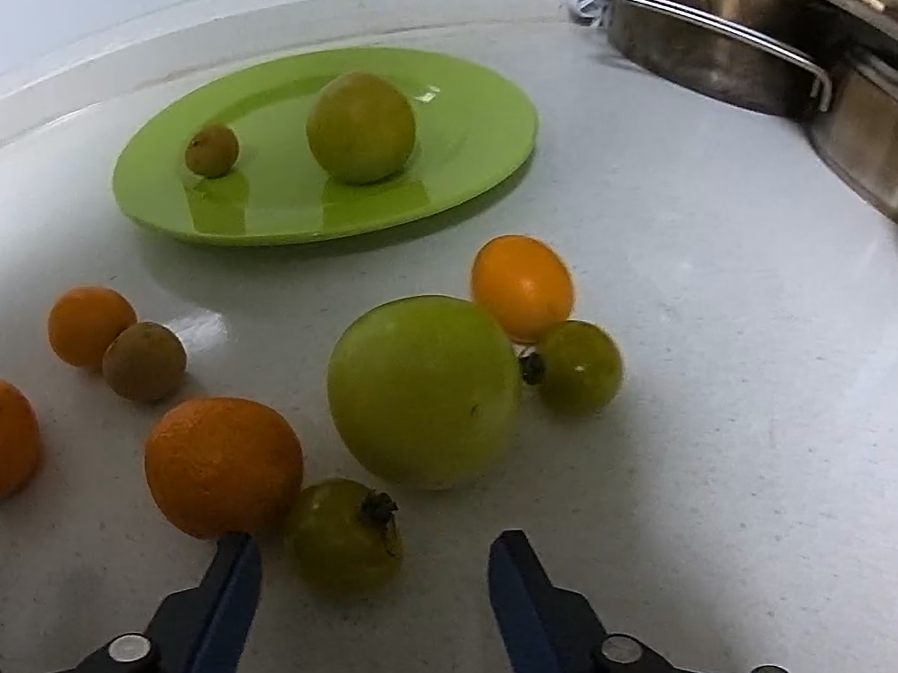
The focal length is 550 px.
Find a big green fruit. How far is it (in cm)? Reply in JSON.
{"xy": [423, 374], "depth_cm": 12.2}
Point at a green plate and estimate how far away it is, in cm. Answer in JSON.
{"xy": [478, 121], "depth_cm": 25.6}
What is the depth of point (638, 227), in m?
0.217
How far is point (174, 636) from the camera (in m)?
0.078
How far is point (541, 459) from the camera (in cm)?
15.4
